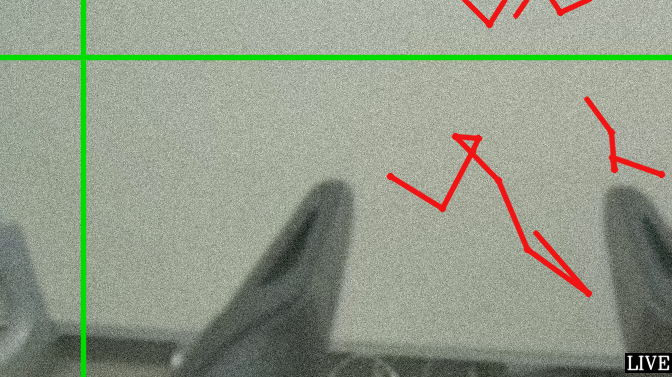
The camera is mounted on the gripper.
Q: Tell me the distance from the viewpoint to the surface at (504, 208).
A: 71.9 centimetres
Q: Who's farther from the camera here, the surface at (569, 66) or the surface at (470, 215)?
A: the surface at (470, 215)
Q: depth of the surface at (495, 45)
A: 64.8 centimetres
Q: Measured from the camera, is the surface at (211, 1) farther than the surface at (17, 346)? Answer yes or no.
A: no
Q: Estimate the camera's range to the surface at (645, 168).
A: 64.4 centimetres
